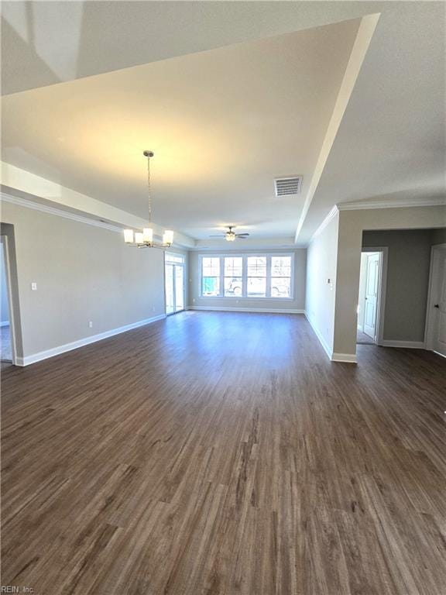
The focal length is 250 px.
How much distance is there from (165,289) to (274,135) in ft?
22.3

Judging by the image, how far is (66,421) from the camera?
2598 millimetres

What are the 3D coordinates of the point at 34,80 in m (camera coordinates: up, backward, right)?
(1.38, -1.61, -1.20)

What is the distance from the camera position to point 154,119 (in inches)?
91.0

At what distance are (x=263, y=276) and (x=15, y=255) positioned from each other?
7908mm

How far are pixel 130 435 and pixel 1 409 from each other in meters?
1.64

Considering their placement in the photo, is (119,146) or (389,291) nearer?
(119,146)

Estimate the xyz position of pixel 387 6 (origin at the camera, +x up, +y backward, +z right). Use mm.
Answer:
(1251, -1088, 708)

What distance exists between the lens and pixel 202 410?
2.82 m

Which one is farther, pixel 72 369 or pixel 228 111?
pixel 72 369

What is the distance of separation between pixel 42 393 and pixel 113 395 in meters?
0.92

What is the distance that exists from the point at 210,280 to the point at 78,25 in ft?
31.0

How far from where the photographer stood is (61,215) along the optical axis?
15.5 feet

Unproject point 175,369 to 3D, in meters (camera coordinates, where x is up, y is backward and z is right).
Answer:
(-1.16, -4.08, -0.77)

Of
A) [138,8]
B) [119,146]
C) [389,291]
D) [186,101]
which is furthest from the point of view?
[389,291]

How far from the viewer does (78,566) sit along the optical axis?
4.22 feet

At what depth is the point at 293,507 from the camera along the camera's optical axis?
64.3 inches

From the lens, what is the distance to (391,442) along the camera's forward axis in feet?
7.49

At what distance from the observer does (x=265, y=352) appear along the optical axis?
5.00 metres

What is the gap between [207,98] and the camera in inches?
79.6

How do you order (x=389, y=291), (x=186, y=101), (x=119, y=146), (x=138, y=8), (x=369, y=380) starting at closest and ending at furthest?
1. (x=138, y=8)
2. (x=186, y=101)
3. (x=119, y=146)
4. (x=369, y=380)
5. (x=389, y=291)

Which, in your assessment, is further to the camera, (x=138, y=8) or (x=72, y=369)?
(x=72, y=369)

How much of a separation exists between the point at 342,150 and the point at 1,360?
19.3ft
